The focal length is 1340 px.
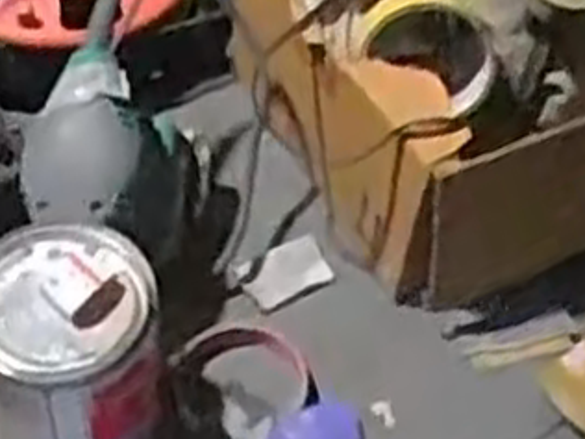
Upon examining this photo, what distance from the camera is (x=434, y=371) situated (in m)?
0.867

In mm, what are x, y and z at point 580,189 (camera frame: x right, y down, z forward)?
(187, -19, 874)

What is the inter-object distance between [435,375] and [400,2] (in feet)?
0.784

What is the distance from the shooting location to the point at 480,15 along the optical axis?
0.844 meters

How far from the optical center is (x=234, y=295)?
88.7 centimetres

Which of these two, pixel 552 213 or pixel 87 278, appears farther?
pixel 552 213

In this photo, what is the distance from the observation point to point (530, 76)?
83.7 cm

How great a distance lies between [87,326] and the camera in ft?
2.339

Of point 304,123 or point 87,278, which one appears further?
point 304,123

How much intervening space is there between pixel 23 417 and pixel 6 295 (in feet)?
0.383

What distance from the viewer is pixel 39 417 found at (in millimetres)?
807

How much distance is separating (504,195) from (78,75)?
0.893 feet

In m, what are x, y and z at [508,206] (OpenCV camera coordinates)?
(0.135, -0.008, 0.845)

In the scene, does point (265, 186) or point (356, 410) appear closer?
point (356, 410)

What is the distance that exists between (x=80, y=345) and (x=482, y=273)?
0.290 metres

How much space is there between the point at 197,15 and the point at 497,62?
23.8cm

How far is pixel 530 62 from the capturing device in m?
0.832

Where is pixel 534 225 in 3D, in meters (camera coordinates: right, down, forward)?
(0.157, 0.003, 0.873)

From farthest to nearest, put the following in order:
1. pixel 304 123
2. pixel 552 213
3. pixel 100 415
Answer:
pixel 304 123, pixel 552 213, pixel 100 415

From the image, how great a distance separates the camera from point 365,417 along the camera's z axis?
0.840 meters

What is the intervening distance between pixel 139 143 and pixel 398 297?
0.665 ft

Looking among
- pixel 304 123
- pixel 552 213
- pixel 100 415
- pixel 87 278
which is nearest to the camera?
pixel 87 278

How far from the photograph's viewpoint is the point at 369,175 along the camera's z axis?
847mm
